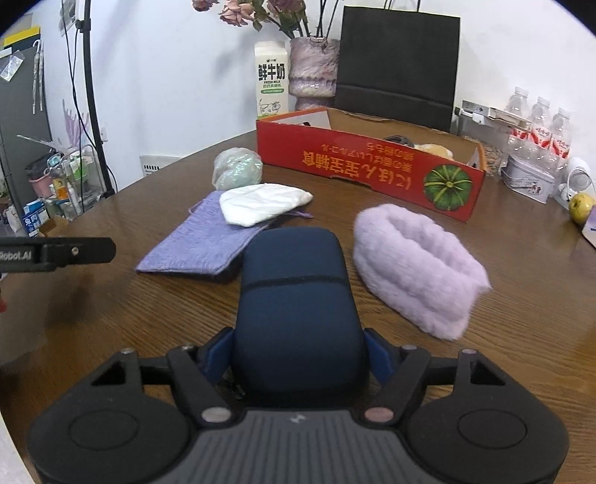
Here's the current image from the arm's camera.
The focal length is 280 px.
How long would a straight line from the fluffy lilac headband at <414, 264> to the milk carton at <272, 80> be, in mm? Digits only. 556
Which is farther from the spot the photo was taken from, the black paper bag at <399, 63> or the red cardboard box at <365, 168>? black paper bag
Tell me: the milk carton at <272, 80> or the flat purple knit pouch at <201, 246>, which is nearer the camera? flat purple knit pouch
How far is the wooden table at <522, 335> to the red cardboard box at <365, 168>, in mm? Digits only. 261
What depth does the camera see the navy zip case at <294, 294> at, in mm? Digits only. 140
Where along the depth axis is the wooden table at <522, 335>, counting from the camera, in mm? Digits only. 163
